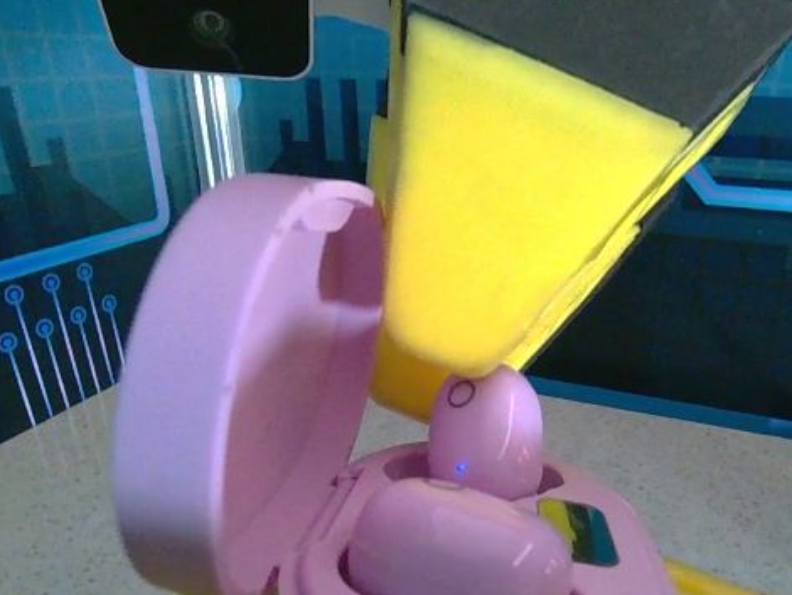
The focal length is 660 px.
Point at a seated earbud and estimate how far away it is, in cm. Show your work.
Pixel: (487, 427)
Endpoints: (430, 432), (541, 432)
Size in pixels = 541 - 430 = 111 px
True size ≈ 1.4 cm
Depth = focal length × true size / size in pixels = 660 × 1.4 / 111 = 8.3 cm
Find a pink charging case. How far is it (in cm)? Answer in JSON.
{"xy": [228, 368], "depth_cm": 5.1}
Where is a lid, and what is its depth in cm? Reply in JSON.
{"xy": [191, 477], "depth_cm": 5.1}
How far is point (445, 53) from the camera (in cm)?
7.0
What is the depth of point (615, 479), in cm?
54.3
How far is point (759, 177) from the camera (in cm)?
58.0
